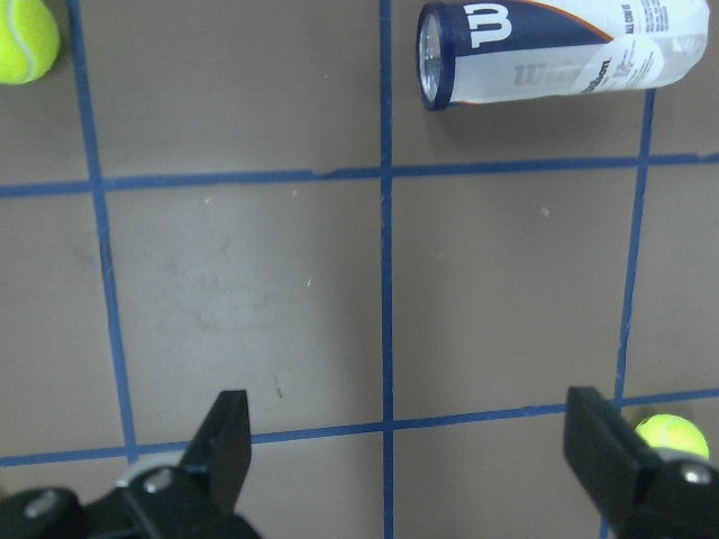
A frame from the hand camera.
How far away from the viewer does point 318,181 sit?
17.5 inches
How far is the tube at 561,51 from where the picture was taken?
14.7 inches
